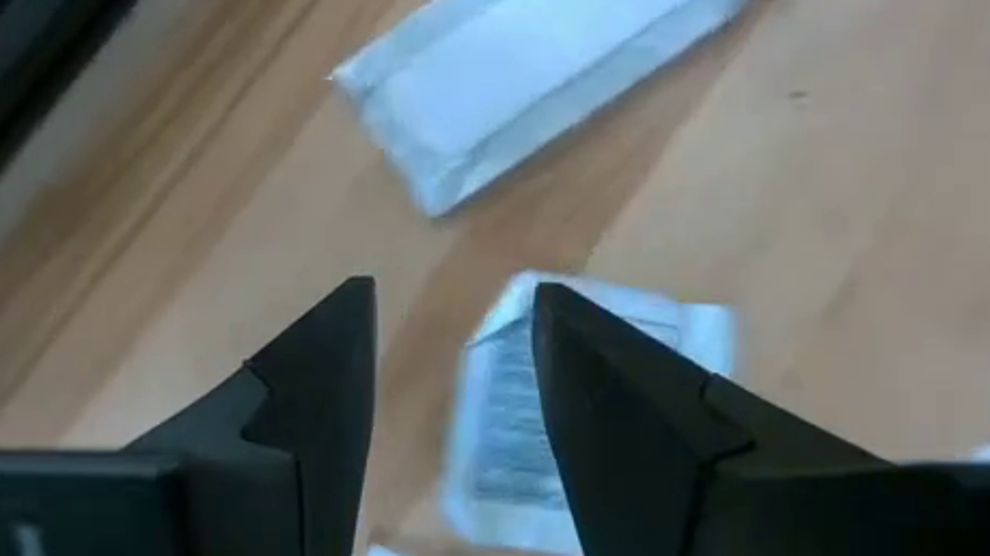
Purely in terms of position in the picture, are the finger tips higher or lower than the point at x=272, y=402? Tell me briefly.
In the picture, the finger tips appear higher than the point at x=272, y=402.

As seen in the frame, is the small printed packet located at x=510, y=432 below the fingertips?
Yes.

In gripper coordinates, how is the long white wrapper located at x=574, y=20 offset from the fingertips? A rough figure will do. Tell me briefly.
The fingertips need to go 0.02 m right, 0.04 m up and 0.03 m forward.

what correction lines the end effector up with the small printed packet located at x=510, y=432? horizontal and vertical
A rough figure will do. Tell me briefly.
That's 0.01 m right and 0.03 m down.

